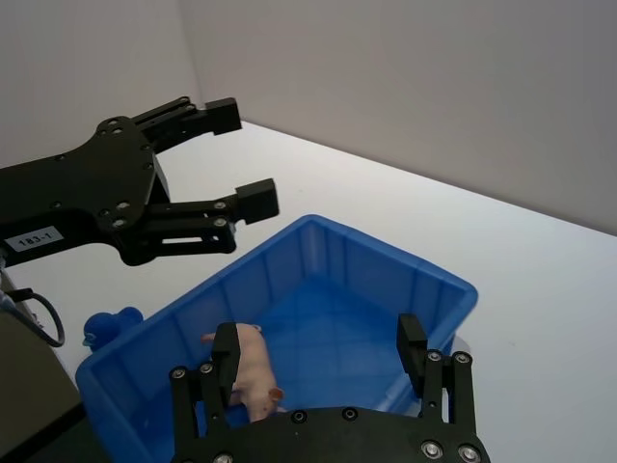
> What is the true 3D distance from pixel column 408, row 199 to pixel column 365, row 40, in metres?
Straight line: 0.236 metres.
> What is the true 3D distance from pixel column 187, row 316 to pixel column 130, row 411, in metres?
Straight line: 0.081 metres.
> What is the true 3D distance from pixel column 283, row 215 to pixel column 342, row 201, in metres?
Straight line: 0.086 metres.
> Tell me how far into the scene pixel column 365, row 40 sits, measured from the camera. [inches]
21.3 inches.
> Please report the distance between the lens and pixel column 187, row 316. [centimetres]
Roughly 30.3 centimetres from the viewpoint.
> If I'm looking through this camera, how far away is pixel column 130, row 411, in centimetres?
Estimated at 28.8 centimetres.
